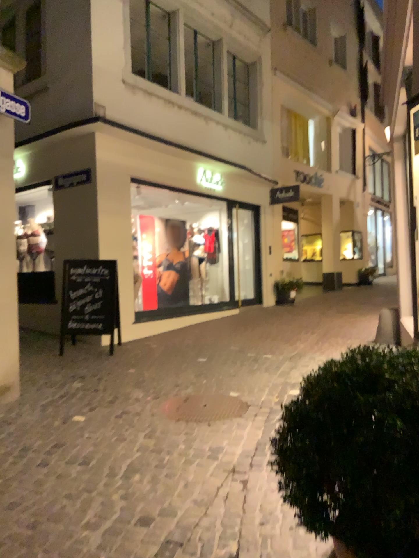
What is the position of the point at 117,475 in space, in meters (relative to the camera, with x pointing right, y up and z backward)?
(-0.53, -1.18, -2.73)

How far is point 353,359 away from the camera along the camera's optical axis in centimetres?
132

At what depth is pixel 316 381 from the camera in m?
1.36

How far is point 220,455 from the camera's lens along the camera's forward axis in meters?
2.99

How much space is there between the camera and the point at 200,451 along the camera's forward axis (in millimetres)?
3053

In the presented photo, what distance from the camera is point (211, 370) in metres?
4.95

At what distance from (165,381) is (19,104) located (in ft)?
9.44

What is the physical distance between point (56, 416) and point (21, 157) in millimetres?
2686

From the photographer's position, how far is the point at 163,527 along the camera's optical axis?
2.22 metres

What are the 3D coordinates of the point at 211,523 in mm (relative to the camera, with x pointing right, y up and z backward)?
(15, -1206, -2248)

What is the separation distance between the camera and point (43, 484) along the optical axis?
263 cm

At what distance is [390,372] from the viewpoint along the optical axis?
1.20m

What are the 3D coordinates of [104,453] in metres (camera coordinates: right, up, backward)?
(-0.67, -1.17, -3.03)

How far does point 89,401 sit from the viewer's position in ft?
13.4
